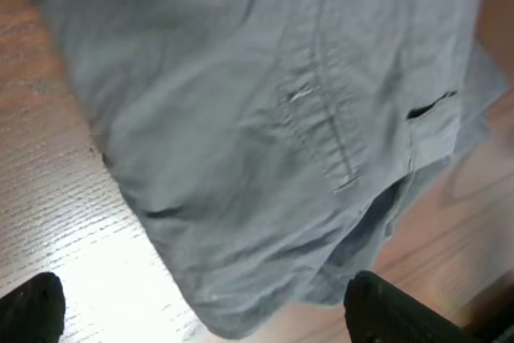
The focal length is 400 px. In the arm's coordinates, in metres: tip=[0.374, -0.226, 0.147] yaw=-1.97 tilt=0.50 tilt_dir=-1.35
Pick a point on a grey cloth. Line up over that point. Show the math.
Grey cloth: pixel (266, 45)
Spot straight below the gripper: (97, 164)
Offset right in the image ~ 0.106 m
Offset up in the image ~ 0.072 m
Image right, in the arm's axes = (cos(yaw), sin(yaw)) = (cos(-1.97), sin(-1.97)) = (-0.389, -0.921)
Image up, in the arm's axes = (-sin(yaw), cos(yaw)) = (0.921, -0.389)
Move = offset right * image right + offset up * image up = 0.106 * (-0.389, -0.921) + 0.072 * (0.921, -0.389) = (0.025, -0.126) m
Target = tip + move = (0.374, -0.226) + (0.025, -0.126) = (0.399, -0.352) m
Distance to move = sqrt(0.025**2 + (-0.126)**2) = 0.128 m
Lined up to begin with (within 0.02 m)? 0.128 >= 0.02, so no
